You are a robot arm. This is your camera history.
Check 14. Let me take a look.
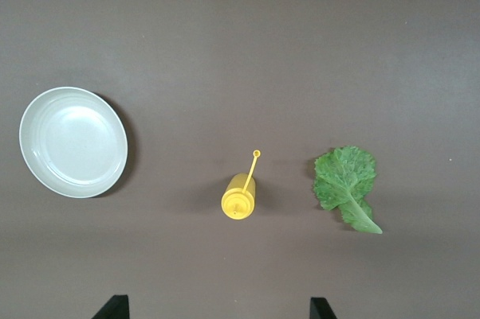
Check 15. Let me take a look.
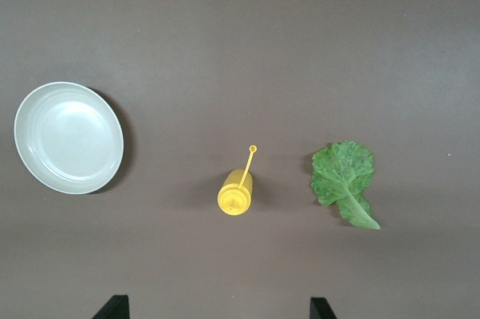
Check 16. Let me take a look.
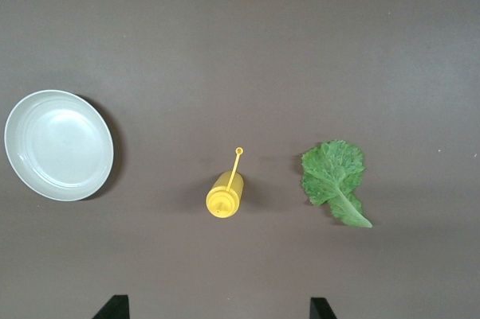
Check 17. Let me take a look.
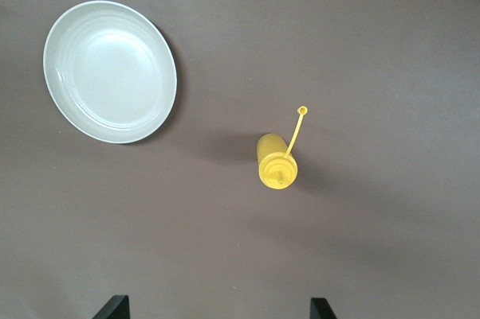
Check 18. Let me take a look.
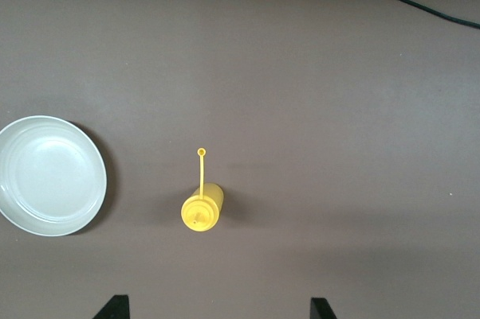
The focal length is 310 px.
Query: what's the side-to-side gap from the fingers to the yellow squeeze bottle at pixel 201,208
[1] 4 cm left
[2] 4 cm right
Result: 1
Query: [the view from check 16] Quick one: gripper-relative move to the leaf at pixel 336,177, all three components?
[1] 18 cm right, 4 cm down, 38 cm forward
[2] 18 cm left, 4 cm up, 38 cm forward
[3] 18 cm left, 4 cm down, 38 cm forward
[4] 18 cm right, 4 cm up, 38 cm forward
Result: 4
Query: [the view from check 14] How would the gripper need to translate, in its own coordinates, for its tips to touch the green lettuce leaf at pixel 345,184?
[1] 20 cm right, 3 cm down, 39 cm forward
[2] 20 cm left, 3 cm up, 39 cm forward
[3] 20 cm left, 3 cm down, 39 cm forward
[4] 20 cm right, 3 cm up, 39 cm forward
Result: 4
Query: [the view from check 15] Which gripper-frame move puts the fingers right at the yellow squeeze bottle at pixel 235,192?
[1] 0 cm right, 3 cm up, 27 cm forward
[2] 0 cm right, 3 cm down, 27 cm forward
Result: 1
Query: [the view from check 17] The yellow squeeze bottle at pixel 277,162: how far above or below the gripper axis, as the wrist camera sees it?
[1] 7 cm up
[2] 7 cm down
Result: 1
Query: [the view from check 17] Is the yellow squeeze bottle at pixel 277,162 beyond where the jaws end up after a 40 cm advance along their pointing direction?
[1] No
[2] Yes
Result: 1
